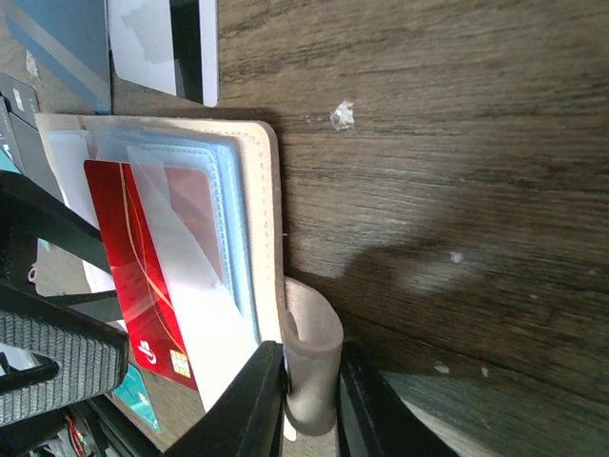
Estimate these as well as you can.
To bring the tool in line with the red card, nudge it left.
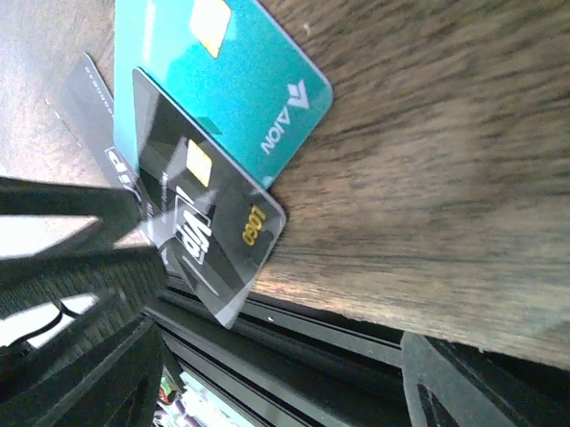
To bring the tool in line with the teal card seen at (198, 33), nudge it left.
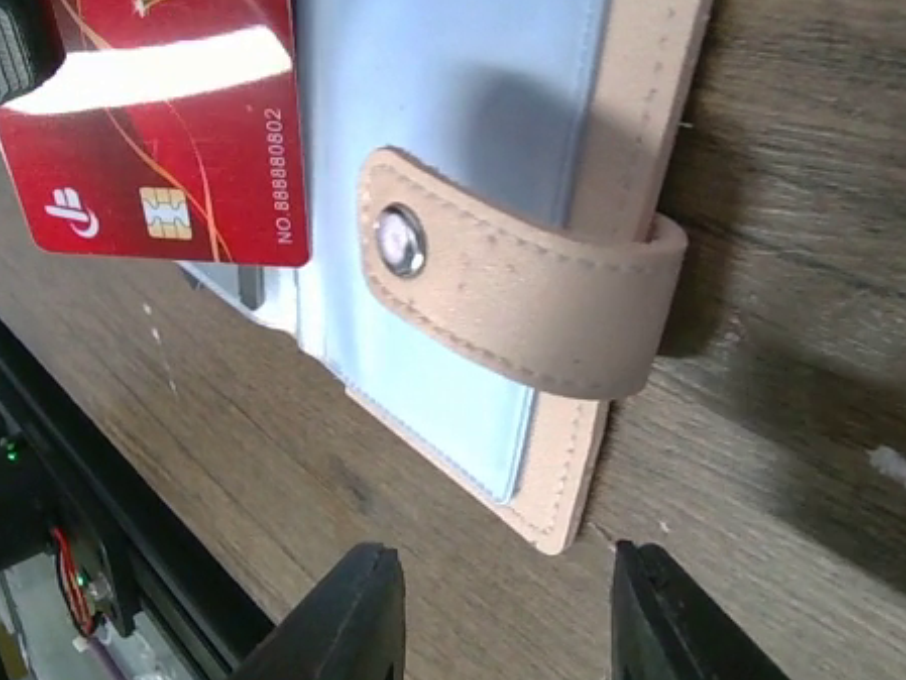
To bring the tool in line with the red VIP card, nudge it left.
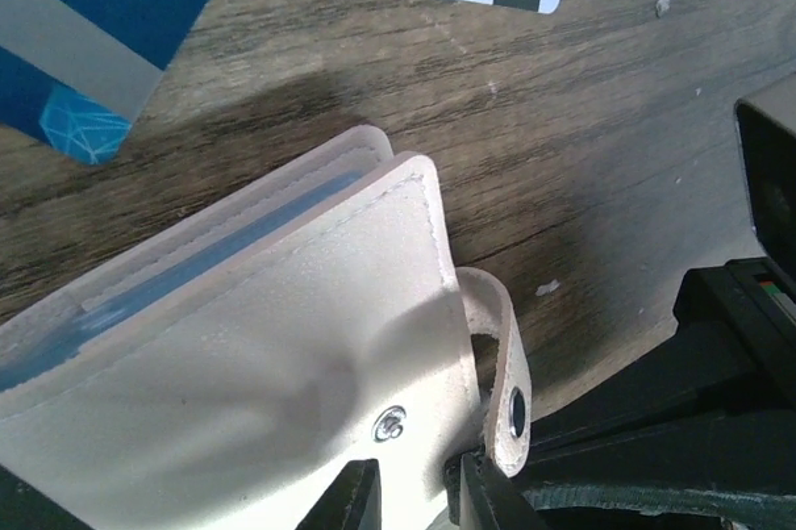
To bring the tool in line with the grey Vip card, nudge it right.
